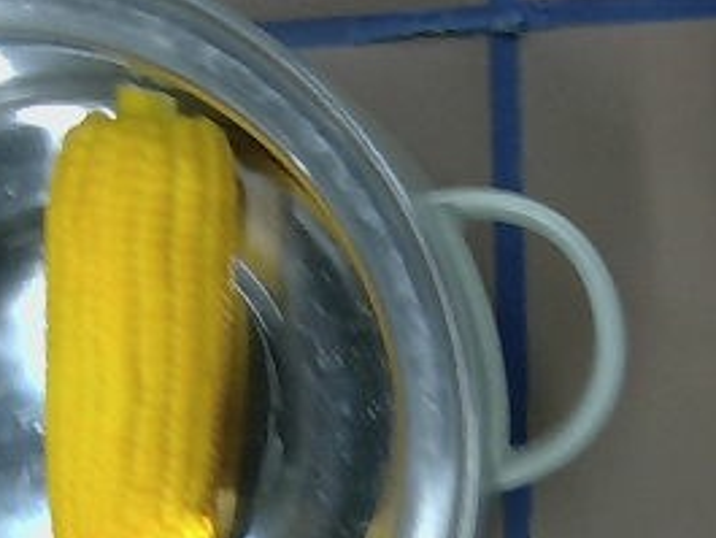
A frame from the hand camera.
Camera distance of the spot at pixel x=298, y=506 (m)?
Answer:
about 0.360 m
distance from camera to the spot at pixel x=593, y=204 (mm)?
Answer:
about 408 mm
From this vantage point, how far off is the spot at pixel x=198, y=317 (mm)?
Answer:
about 332 mm
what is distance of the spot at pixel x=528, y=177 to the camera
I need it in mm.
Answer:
about 410 mm
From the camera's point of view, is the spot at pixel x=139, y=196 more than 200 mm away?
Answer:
yep
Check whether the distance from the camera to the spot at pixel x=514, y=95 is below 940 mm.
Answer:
yep
